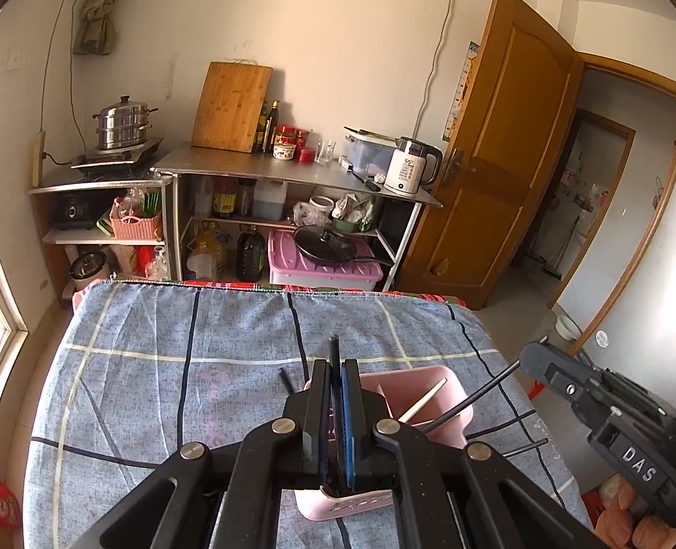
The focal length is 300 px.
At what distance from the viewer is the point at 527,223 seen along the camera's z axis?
158.2 centimetres

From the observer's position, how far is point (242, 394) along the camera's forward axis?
0.330 metres

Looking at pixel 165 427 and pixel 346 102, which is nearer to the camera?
pixel 165 427

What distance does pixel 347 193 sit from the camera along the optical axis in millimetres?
1387

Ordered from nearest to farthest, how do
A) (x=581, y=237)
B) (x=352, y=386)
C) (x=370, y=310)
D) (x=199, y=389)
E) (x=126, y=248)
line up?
1. (x=352, y=386)
2. (x=199, y=389)
3. (x=370, y=310)
4. (x=126, y=248)
5. (x=581, y=237)

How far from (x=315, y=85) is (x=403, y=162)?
0.613 m

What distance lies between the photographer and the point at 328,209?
1487mm

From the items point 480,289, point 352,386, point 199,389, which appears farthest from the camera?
point 480,289

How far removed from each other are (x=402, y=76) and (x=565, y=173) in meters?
2.557

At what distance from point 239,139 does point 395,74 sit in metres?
0.857

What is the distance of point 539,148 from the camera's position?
4.145ft

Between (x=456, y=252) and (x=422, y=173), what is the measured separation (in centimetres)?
60.8

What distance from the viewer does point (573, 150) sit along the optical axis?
7.411 feet

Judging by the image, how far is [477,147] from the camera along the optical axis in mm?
1216

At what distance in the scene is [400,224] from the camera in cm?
138.3

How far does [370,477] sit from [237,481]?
3.4 cm

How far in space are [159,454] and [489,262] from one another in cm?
189.0

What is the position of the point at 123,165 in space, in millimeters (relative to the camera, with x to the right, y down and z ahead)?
(-798, -420, 830)

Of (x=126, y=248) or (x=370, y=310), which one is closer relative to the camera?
(x=370, y=310)

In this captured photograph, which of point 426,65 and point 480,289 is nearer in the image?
point 426,65

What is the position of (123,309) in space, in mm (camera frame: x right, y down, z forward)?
(-342, 50, 376)

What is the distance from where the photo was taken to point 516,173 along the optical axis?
1341 millimetres

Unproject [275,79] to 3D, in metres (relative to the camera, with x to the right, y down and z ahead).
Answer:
(-0.301, -0.947, 1.175)
